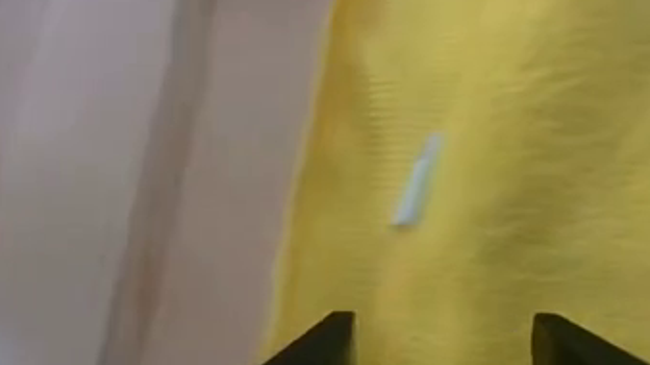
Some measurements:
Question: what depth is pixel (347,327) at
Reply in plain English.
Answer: It's about 9.8 centimeters away.

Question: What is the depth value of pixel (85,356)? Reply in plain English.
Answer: Roughly 15.0 centimeters from the viewpoint.

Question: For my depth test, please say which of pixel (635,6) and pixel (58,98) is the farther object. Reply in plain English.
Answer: It would be pixel (58,98).

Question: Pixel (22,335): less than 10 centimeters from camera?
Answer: No.

